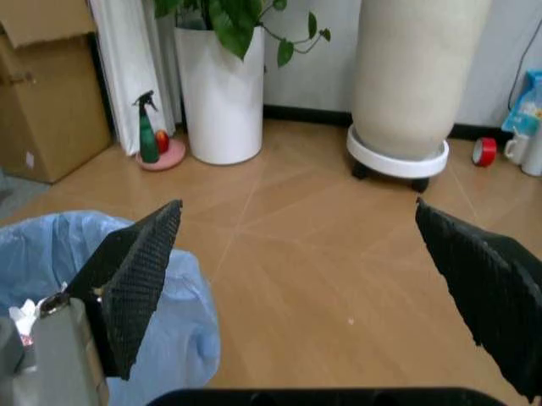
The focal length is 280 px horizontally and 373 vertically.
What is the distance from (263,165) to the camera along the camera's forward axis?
1.25m

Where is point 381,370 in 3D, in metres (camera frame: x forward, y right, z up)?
(0.595, 0.247, -0.271)

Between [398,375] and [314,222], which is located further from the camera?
[314,222]

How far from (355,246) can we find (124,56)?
1.09 meters

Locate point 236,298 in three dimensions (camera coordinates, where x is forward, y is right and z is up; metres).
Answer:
(0.730, -0.084, -0.186)

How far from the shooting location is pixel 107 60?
1174 mm

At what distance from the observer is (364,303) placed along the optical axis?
0.72 meters

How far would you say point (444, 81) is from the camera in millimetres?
895

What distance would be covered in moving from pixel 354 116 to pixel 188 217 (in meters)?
0.73

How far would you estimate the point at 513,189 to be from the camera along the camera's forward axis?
109.1 centimetres

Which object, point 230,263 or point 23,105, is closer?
point 230,263

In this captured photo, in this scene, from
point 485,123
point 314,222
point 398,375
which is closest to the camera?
point 398,375

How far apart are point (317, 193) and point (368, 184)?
0.23 m

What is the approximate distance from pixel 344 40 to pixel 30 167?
4.894 ft

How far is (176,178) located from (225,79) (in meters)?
0.37

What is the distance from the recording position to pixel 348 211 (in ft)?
3.28

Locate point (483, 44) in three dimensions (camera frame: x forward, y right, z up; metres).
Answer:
(1.254, 0.996, 0.556)

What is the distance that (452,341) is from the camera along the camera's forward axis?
639 millimetres

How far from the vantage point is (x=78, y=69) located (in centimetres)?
116.7

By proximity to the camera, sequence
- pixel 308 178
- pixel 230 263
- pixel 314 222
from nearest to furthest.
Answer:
pixel 230 263
pixel 314 222
pixel 308 178

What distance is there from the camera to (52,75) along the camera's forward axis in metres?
1.06

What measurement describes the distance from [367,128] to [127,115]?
1.04 meters
